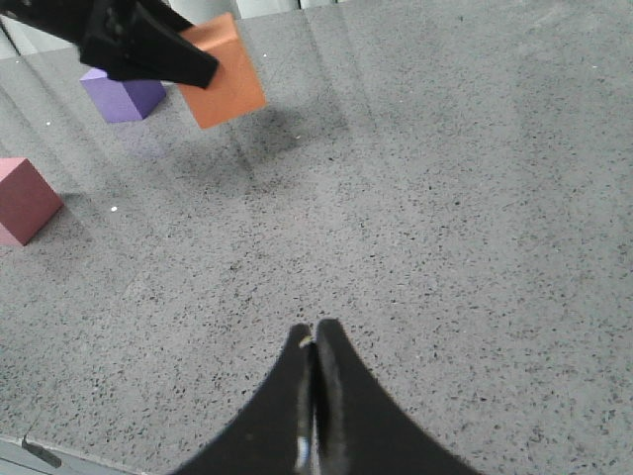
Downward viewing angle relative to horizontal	42 deg
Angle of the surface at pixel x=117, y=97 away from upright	1 deg
